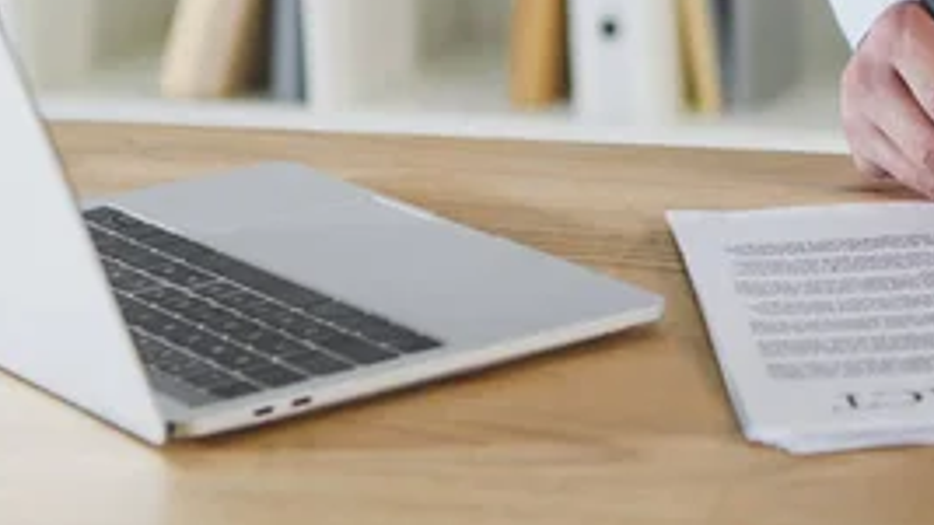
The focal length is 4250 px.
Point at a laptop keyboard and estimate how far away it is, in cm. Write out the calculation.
Pixel: (232, 316)
Endpoints: (103, 267), (442, 344)
Apparent size = sqrt((442 - 103)^2 + (344 - 267)^2) = 348 px
Physical size ≈ 13.7 cm
Depth = focal length * physical size / apparent size = 4250 * 13.7 / 348 = 167.3 cm
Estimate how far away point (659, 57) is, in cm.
355.3
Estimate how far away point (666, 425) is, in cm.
158.6
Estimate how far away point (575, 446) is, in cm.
156.8
